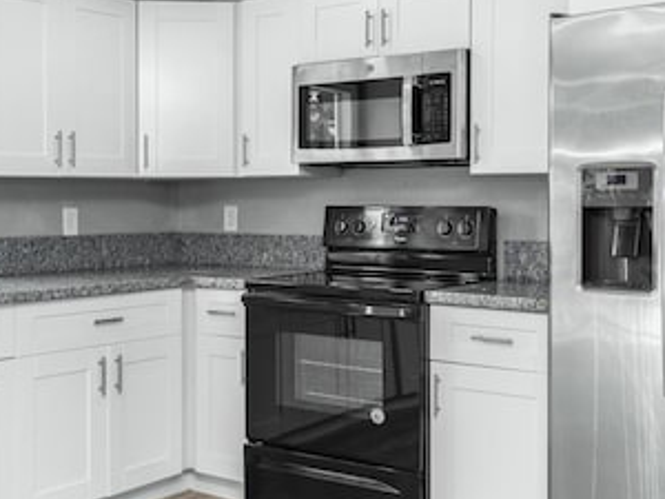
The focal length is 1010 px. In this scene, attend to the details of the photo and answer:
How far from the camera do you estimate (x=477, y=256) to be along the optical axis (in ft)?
13.0

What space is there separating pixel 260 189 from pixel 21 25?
1366 mm

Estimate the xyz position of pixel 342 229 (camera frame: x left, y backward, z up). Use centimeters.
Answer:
(-4, -427, 9)

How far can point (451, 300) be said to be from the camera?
3448 mm

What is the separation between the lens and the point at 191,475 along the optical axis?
425 cm

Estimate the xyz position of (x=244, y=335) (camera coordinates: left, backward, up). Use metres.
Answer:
(0.35, -3.98, -0.34)

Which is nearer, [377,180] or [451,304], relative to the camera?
[451,304]

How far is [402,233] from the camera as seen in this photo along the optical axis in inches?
162

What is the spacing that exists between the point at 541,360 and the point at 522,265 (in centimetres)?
67

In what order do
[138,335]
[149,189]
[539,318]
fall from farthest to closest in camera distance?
1. [149,189]
2. [138,335]
3. [539,318]

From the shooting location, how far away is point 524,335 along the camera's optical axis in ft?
11.0

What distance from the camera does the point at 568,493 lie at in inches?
121

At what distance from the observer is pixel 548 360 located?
10.3ft

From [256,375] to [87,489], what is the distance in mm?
758

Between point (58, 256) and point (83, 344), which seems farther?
point (58, 256)

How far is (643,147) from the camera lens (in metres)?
2.87

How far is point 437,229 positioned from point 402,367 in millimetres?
731

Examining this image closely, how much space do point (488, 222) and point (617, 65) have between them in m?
1.13

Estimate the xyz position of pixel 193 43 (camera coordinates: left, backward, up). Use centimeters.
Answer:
(61, -433, 90)

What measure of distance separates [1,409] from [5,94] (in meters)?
1.22

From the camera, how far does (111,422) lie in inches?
151

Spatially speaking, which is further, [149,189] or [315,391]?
[149,189]

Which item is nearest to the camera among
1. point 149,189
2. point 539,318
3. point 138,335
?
point 539,318
